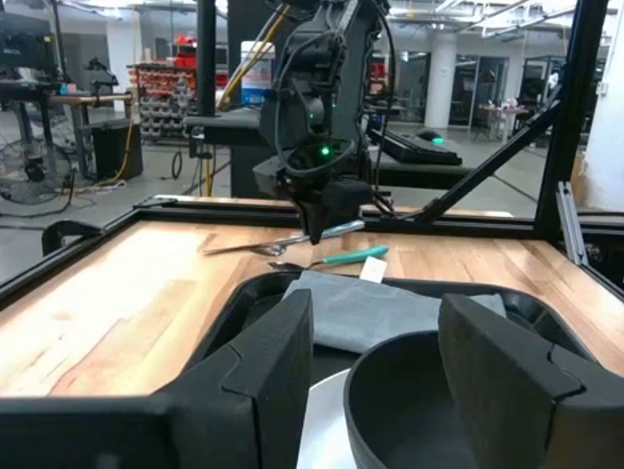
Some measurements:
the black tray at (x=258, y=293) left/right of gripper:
left
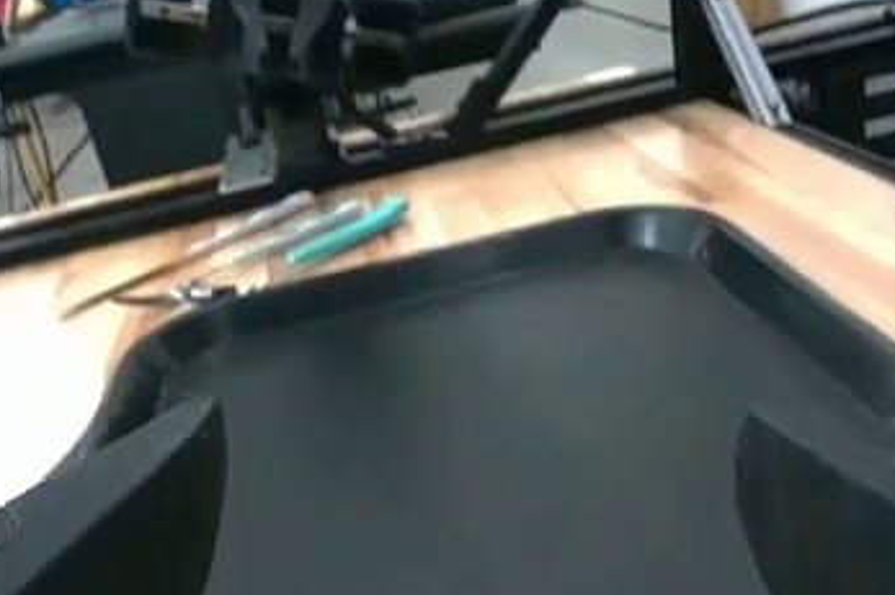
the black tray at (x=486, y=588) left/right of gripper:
right
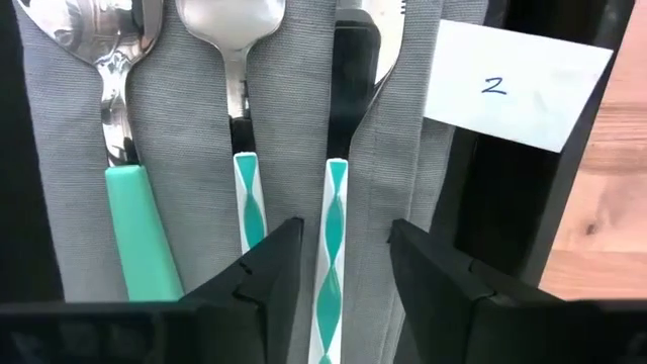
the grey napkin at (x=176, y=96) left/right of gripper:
left
